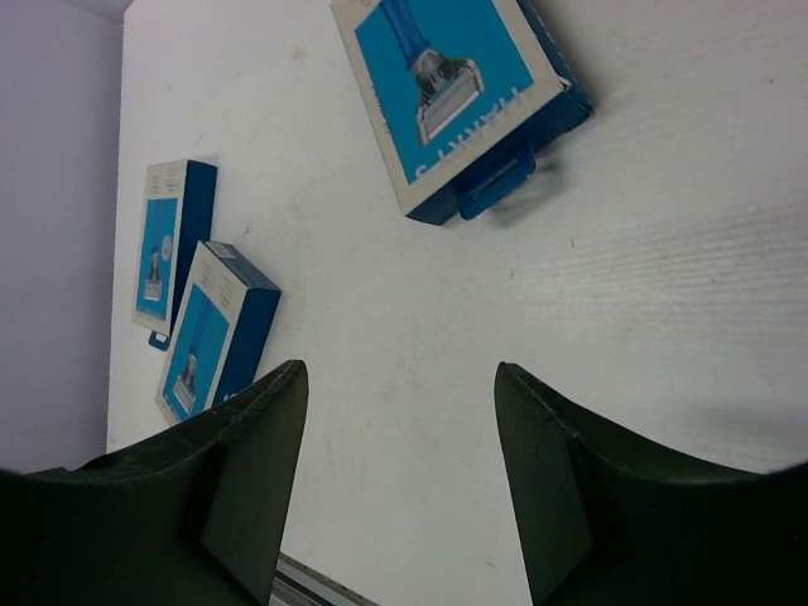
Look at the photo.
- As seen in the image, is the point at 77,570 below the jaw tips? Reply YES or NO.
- YES.
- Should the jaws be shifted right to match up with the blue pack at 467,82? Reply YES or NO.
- YES.
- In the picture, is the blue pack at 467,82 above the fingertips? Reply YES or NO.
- YES.
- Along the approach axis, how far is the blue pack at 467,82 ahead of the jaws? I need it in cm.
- About 18.3 centimeters.
